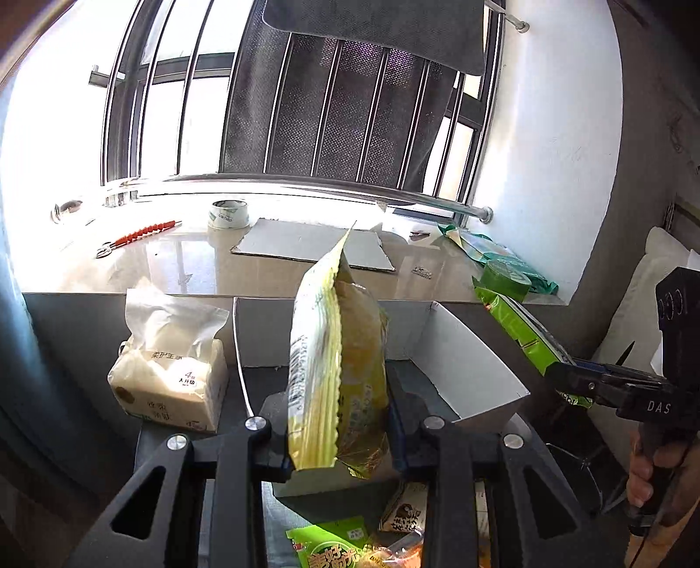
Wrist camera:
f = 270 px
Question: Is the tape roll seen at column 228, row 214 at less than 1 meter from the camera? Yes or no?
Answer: yes

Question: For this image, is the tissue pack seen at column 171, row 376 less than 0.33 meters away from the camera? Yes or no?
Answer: yes

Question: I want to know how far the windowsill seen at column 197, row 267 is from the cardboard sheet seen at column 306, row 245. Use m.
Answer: About 0.203 meters apart.

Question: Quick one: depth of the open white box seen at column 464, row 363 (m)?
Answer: Its depth is about 0.340 meters.

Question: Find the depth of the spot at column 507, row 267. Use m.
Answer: 0.465 meters or so.

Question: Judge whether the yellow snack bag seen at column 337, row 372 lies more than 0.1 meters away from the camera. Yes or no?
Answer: no

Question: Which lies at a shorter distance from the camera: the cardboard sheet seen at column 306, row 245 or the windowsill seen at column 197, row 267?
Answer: It's the windowsill.

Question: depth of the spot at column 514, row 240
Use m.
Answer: Roughly 0.717 meters from the viewpoint.

